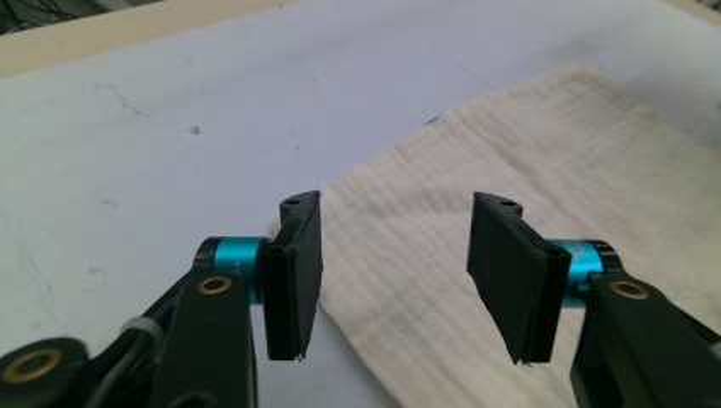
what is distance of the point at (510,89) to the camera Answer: roughly 27.7 cm
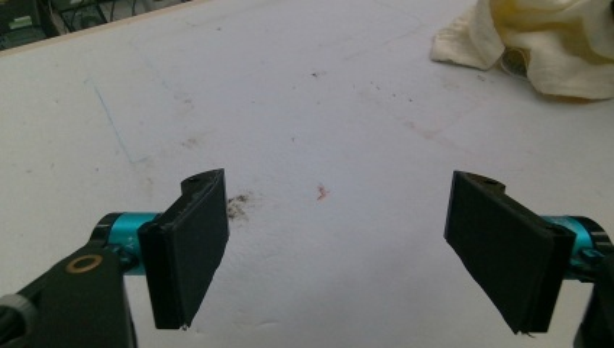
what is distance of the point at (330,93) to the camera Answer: roughly 26.9 cm
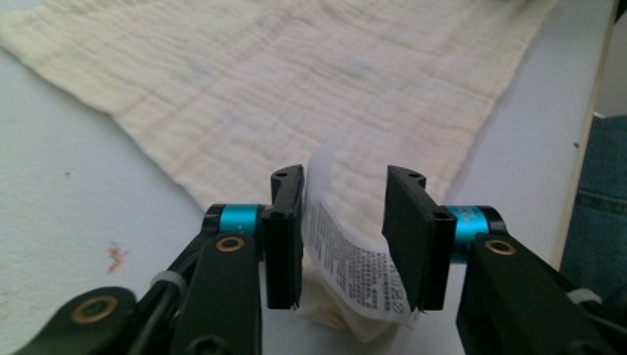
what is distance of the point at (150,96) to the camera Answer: roughly 18.0 cm
